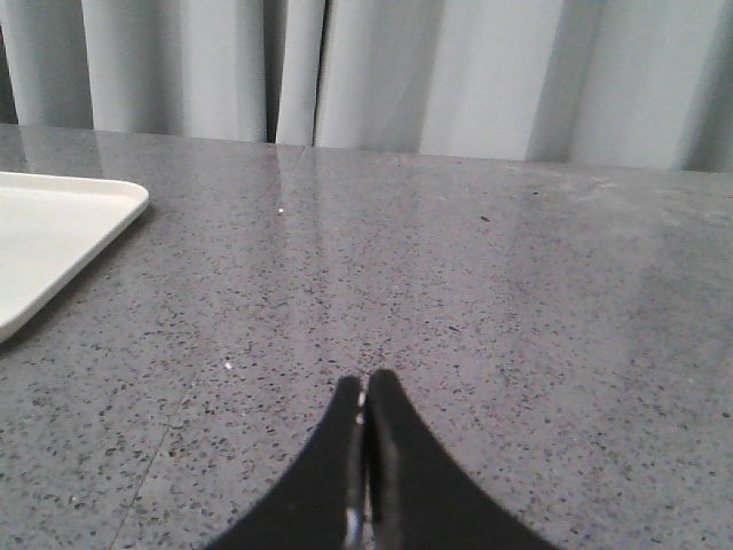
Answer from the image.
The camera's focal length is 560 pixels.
**distance camera the point at 234,487
Report lengths in inches. No need to be exact. Digits only.**
8

**Please tell me the depth of the point at 275,391 as seen from the camera. Report lengths in inches. No need to be exact. Digits only.**
10

**How far does the camera sit from the point at 510,143? Report lengths in inches. No need to be exact. Digits only.**
24

**Does the point at 519,296 appear closer to the camera than the point at 192,348 in this picture?**
No.

**Check whether the distance from the camera to the point at 361,291 exceeds 6.8 in.**
Yes.

**Distance of the point at 450,196 from the lens? Report lengths in inches. No need to be exact. Digits only.**
19

